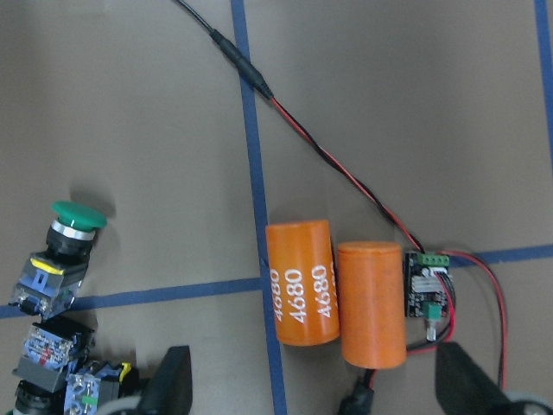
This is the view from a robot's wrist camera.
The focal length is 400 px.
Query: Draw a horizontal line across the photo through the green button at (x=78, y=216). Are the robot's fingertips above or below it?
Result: Below.
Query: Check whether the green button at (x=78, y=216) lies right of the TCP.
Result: No
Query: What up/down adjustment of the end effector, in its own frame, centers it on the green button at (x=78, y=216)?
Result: Up 38 mm.
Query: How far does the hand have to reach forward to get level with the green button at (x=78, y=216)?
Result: About 124 mm.
